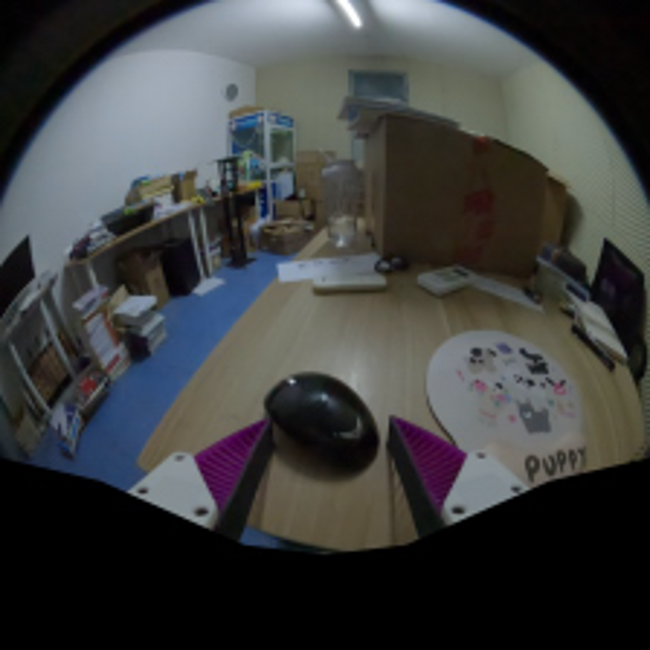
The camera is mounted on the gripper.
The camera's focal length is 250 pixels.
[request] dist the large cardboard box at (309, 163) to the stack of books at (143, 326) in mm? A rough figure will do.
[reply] Around 2698 millimeters.
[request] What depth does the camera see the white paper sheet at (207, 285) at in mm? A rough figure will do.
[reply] Around 2136 millimeters.
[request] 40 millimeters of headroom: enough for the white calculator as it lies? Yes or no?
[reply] Yes.
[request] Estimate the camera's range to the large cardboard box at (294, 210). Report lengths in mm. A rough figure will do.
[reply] Around 3004 millimeters.
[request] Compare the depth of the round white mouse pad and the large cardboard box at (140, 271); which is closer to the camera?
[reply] The round white mouse pad.
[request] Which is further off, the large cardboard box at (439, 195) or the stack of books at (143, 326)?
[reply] The stack of books.
